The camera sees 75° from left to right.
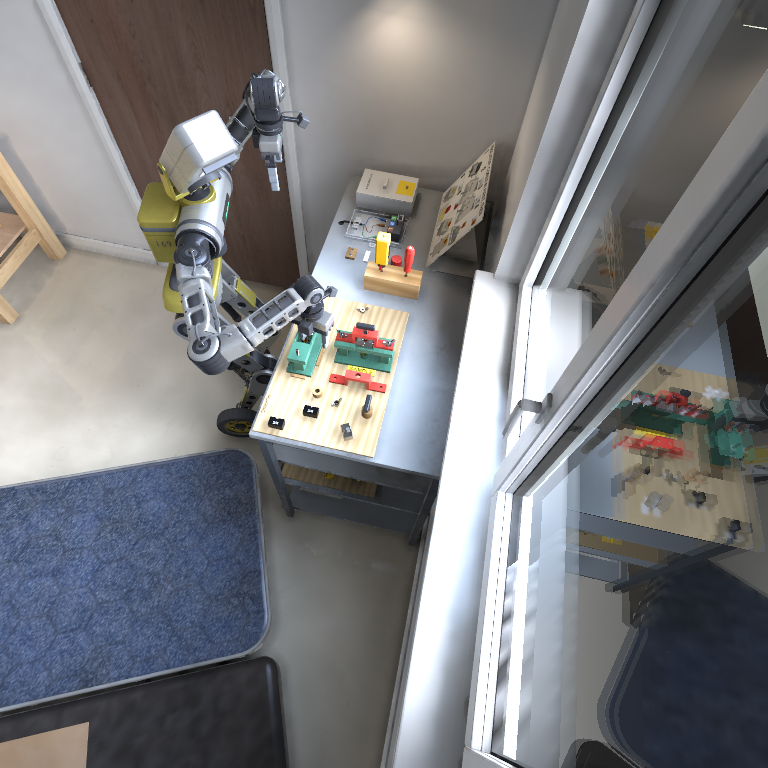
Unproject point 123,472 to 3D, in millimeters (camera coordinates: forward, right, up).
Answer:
(2085, -1080, -367)

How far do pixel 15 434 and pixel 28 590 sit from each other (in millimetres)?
800

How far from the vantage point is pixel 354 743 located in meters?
1.779

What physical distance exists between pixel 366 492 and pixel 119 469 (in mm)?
1061

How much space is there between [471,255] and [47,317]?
2245mm

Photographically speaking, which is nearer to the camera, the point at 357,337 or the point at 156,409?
the point at 357,337

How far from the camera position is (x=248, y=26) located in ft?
5.555

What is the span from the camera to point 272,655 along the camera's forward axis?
1.905 metres

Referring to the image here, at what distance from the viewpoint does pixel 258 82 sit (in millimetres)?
1142

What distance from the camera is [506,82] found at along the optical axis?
1665mm

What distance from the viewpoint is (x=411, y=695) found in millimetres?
1026

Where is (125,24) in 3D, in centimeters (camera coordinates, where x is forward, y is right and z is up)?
(177.6, -91.3, 127.0)

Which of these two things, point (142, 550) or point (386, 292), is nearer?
point (386, 292)

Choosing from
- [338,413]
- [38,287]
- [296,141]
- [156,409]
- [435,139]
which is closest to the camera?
[338,413]

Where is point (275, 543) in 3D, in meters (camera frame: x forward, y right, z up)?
(2.116, -0.457, -0.671)

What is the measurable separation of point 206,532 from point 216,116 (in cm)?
148.6

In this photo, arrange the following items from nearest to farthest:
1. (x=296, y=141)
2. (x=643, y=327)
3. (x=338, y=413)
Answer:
(x=643, y=327)
(x=338, y=413)
(x=296, y=141)

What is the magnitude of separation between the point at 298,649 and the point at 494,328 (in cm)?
141.1

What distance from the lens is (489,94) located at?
170.8 centimetres

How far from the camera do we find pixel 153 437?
7.648 feet

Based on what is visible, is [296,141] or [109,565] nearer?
[109,565]

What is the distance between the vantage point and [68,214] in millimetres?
2690

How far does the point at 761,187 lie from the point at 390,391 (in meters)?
1.168
